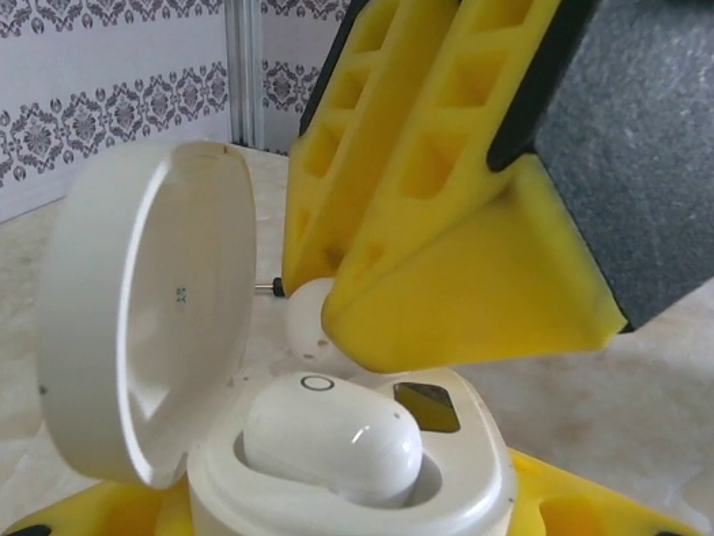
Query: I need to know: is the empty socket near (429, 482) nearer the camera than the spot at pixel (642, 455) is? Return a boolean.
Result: True
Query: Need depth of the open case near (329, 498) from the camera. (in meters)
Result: 0.053 m.
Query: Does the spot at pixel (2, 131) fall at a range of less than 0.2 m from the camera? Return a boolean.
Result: False
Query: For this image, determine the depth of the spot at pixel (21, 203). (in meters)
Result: 0.547 m.
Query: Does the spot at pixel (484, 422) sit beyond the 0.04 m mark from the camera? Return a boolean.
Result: True
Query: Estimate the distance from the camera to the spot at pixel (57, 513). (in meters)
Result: 0.063 m.
